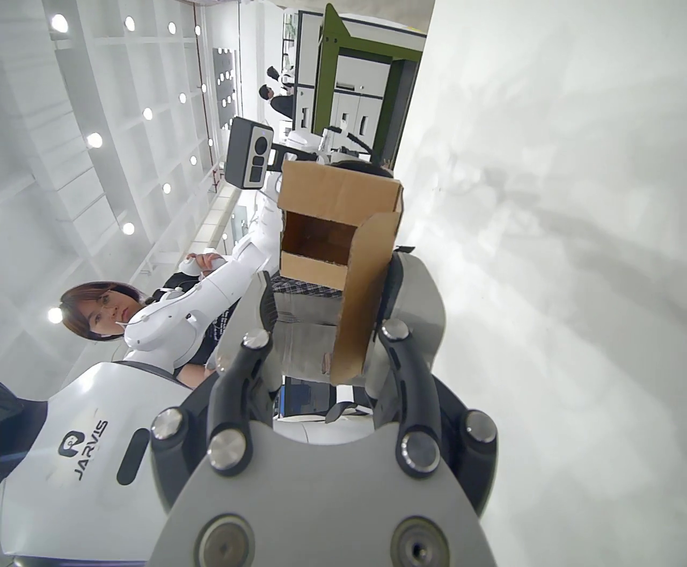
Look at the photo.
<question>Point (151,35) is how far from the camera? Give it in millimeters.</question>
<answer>4334 millimeters or so.</answer>
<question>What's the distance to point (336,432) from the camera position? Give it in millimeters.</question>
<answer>Somewhere near 460 millimeters.</answer>
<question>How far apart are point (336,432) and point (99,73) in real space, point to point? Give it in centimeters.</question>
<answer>Best guess: 581.8 centimeters.</answer>
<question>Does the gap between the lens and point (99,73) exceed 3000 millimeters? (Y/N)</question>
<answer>Y.</answer>
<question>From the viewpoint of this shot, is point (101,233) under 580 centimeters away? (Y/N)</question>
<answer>Y.</answer>
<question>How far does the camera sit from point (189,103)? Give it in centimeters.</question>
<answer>That's 555.5 centimeters.</answer>
